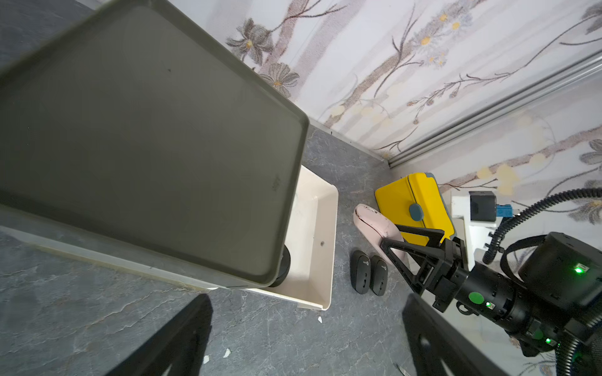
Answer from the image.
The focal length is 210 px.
Between the spot at (363, 209) and the spot at (369, 272), the greater distance from the camera belongs to the spot at (369, 272).
Between the spot at (233, 310) and the spot at (127, 53), the distance is thirty-four centimetres.
The depth of the spot at (127, 53) is seventeen centimetres.
Along the camera's viewing axis, the spot at (520, 208) is fifty-nine centimetres out.
From where the picture was taken, the spot at (233, 310) is about thirty-four centimetres away.
The range from the camera to the spot at (465, 287) is twenty-six centimetres.
Going straight from the spot at (363, 209) to the spot at (369, 272) covers twenty-nine centimetres.
The spot at (158, 316) is at a depth of twenty-eight centimetres.
